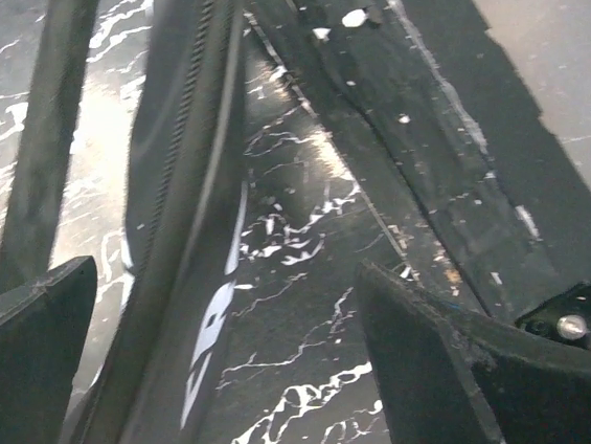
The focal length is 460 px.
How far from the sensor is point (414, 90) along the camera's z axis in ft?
1.257

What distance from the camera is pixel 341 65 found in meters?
0.377

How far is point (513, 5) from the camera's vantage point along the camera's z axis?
38.6 centimetres

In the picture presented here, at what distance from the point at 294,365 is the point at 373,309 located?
28.2 cm

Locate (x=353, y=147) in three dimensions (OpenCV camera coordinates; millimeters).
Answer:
(46, -61, 382)

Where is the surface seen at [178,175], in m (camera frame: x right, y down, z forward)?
(-0.026, -0.010, 0.099)

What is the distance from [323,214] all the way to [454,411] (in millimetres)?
299

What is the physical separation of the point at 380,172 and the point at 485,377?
1.073ft

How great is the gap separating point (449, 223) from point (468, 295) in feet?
0.210

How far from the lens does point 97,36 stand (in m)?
0.349

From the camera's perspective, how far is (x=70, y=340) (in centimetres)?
10.9

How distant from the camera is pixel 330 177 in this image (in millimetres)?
376

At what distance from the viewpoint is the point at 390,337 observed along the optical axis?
10.6 centimetres

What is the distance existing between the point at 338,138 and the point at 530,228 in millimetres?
171

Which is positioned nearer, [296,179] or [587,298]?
[296,179]

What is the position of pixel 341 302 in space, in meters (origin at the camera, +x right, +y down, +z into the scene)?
(0.036, 0.066, 0.382)

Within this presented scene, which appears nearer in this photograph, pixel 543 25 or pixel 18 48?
pixel 18 48

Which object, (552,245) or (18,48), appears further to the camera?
(552,245)

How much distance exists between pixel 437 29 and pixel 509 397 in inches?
14.65

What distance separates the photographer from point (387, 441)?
0.108 metres

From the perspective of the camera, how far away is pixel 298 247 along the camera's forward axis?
0.376 metres
